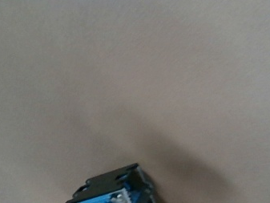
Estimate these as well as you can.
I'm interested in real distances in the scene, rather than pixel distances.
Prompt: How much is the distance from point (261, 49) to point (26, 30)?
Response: About 109 millimeters

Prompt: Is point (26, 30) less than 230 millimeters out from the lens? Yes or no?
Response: Yes

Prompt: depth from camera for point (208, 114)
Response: About 146 millimeters

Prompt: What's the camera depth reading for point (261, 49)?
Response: About 134 millimeters

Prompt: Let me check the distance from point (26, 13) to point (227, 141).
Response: About 113 millimeters

